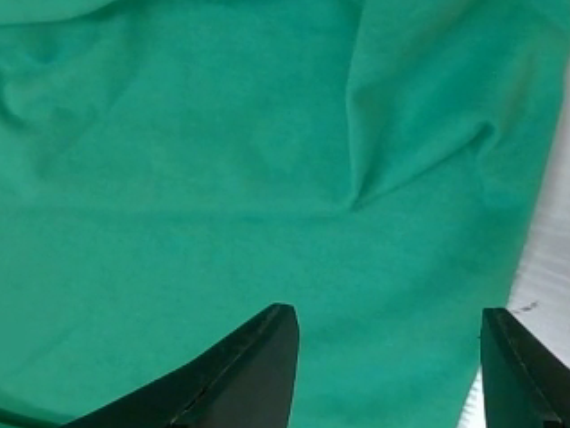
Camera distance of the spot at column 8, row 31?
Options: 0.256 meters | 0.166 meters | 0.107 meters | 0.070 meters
0.256 meters

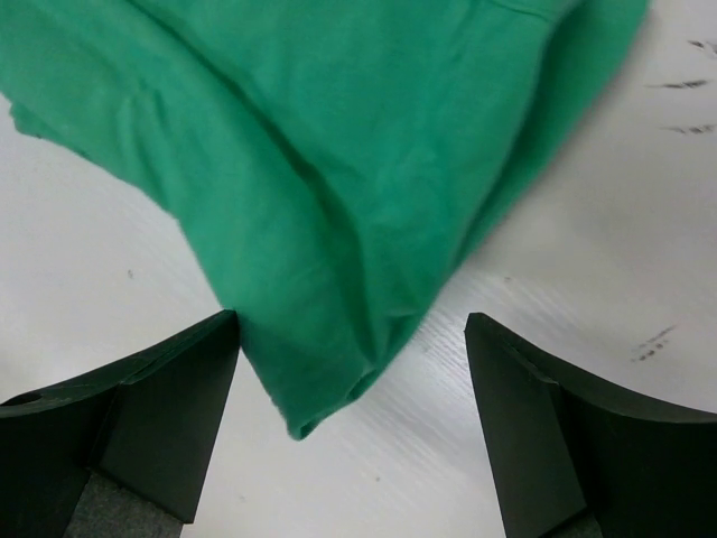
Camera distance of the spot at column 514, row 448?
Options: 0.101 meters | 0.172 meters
0.101 meters

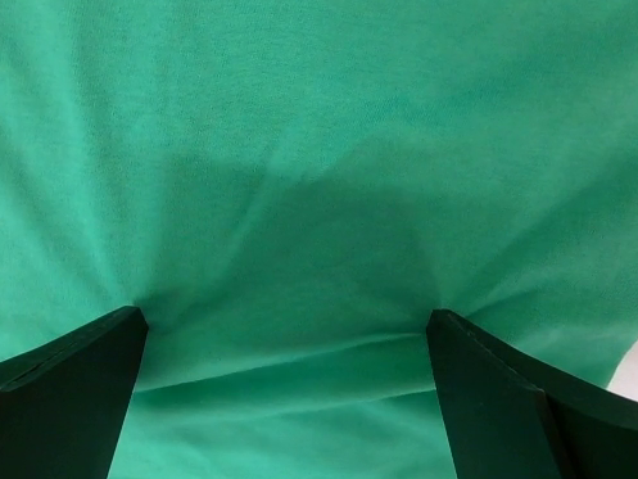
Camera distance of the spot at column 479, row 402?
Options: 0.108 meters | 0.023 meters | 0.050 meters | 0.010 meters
0.108 meters

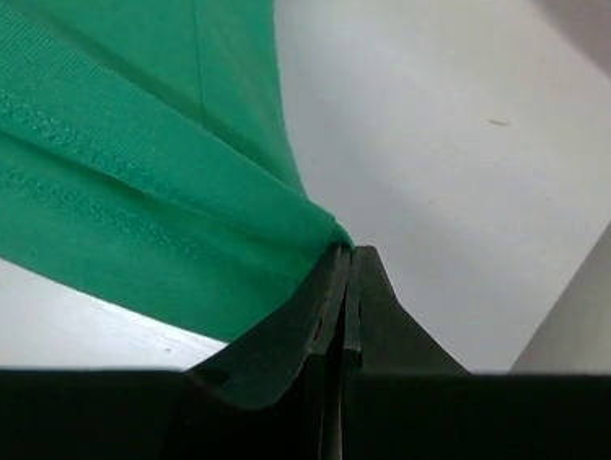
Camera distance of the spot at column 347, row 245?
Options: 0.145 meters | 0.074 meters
0.145 meters

